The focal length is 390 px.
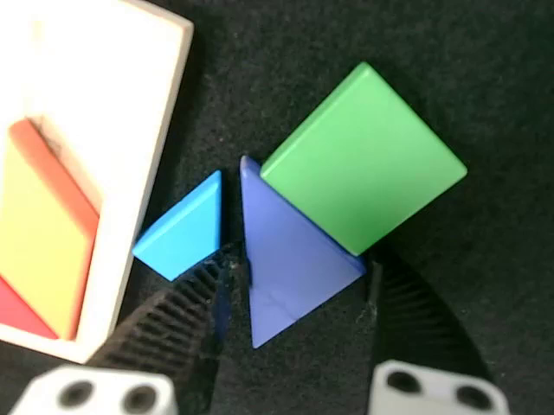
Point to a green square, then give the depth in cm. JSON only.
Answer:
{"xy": [363, 169], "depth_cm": 9.2}

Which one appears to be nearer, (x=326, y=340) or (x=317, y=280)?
(x=317, y=280)

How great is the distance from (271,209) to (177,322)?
36 mm

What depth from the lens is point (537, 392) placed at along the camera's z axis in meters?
0.139

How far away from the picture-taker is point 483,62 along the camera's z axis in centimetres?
8.7

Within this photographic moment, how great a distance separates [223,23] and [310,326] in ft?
0.312

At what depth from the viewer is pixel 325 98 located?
9.3cm

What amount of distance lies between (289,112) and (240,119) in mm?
12

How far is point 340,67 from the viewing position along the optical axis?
0.089 metres

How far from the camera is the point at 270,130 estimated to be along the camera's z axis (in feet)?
0.318

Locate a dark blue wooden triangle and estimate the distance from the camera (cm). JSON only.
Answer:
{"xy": [290, 260], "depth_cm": 11.0}

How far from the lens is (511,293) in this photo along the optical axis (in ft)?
0.386

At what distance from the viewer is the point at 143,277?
12.6cm

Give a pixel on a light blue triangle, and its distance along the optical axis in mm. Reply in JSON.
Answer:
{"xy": [183, 236], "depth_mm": 109}

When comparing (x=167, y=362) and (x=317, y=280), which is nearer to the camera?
(x=167, y=362)

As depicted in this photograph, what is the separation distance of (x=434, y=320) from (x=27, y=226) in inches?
4.27

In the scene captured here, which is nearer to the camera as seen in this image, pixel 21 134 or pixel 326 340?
pixel 21 134

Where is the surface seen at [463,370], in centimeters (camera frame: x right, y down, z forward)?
(3.8, 3.4, 7.9)

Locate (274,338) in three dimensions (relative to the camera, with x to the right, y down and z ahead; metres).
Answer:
(0.001, 0.047, 0.134)

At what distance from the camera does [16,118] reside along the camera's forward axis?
0.098 metres
